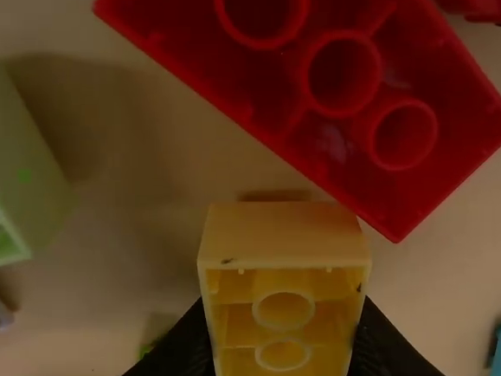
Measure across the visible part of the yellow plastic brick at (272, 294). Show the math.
Physical size ≈ 3.2 cm
Edge pixels: (202, 294), (364, 294)
Size in pixels = 364 - 202 = 162 px
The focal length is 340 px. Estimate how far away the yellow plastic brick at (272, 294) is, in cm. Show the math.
Distance = focal length * physical size / size in pixels = 340 * 3.2 / 162 = 6.7 cm
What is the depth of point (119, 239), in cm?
8.6
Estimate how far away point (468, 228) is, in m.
0.102
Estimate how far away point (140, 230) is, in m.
0.086
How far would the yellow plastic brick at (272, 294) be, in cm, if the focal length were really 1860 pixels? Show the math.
Distance = focal length * physical size / size in pixels = 1860 * 3.2 / 162 = 36.7 cm
